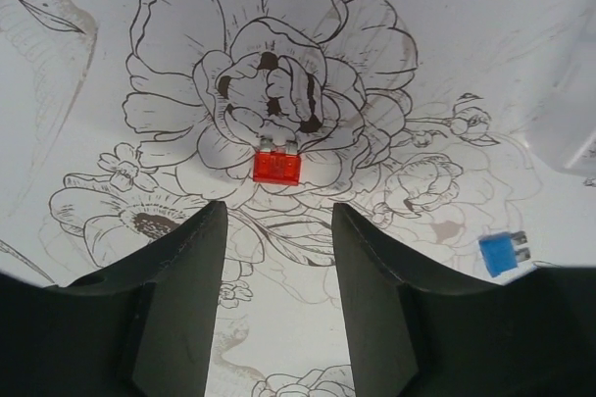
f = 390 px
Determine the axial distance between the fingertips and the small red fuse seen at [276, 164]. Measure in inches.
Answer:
0.6 in.
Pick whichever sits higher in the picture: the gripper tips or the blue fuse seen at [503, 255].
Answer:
The gripper tips.
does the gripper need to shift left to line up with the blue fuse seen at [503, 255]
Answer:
Nope.
